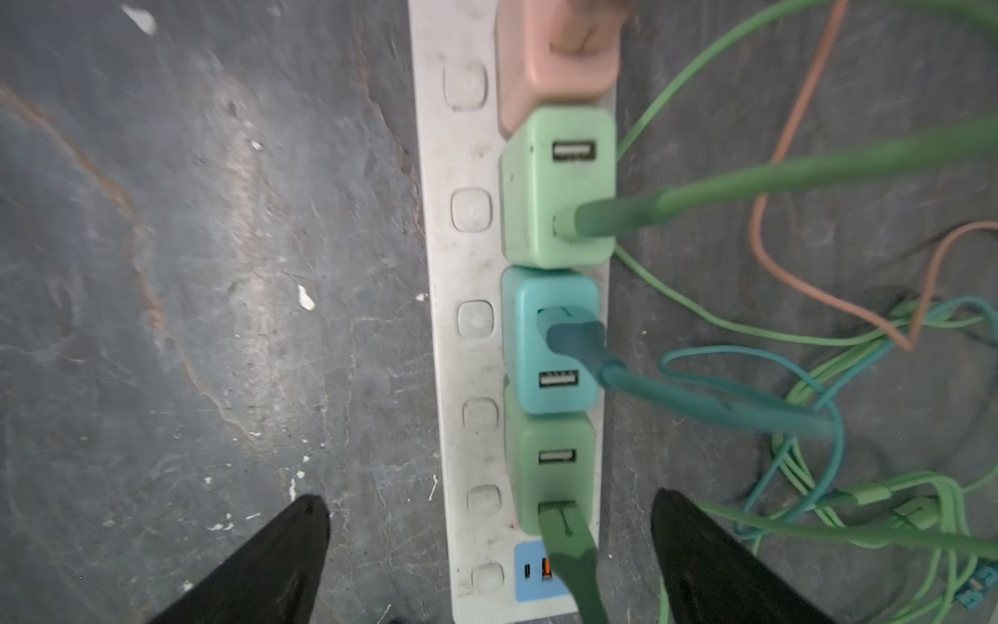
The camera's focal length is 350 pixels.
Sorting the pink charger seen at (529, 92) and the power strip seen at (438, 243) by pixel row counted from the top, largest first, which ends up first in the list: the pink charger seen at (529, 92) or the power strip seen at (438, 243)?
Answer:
the power strip
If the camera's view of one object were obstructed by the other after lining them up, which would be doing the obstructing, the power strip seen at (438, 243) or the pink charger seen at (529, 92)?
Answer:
the pink charger
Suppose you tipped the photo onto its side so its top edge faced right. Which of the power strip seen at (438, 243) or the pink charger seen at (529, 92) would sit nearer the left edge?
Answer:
the power strip
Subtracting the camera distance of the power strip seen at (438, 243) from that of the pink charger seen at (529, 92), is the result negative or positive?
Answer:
negative
